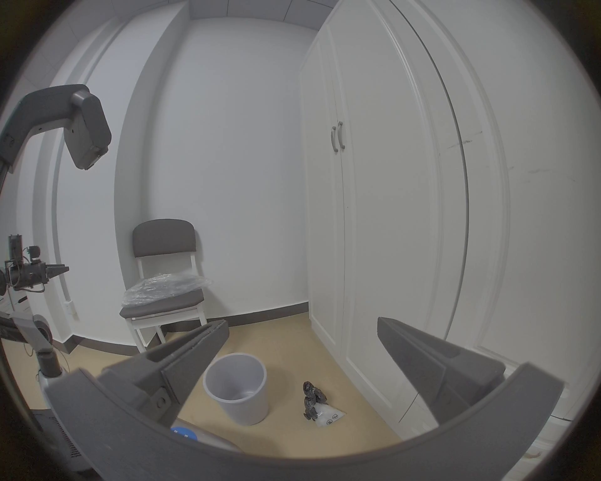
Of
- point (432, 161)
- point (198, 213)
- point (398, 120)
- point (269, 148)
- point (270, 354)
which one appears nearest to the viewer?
point (432, 161)

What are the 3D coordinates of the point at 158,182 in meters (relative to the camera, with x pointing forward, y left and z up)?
(0.789, 0.908, 0.377)

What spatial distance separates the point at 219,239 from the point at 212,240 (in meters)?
0.046

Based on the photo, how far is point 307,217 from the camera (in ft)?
2.971

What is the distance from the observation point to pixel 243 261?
1.047m

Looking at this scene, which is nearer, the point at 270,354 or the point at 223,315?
the point at 270,354

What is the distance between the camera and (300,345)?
883 mm

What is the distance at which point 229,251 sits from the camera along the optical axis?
3.305ft

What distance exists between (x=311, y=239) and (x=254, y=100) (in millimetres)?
1074

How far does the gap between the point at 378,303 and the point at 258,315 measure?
0.950m

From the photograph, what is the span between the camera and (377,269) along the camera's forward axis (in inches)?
17.26

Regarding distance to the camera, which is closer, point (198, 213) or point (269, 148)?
point (198, 213)

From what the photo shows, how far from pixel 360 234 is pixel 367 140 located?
0.942ft

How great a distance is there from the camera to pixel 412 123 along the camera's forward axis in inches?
10.48

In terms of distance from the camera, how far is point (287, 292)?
3.884 ft

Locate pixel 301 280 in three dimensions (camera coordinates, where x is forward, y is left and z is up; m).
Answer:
(1.212, -0.007, -0.292)

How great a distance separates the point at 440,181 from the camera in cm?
24.3

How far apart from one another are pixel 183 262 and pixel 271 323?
29.49 inches

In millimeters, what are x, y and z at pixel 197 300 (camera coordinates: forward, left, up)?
(603, 447, -252)

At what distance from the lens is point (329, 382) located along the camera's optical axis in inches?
24.02

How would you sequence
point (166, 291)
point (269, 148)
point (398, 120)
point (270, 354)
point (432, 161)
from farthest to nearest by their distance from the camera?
point (269, 148) > point (270, 354) > point (166, 291) > point (398, 120) > point (432, 161)

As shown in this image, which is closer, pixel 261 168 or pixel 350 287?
pixel 350 287

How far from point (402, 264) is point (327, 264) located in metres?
0.396
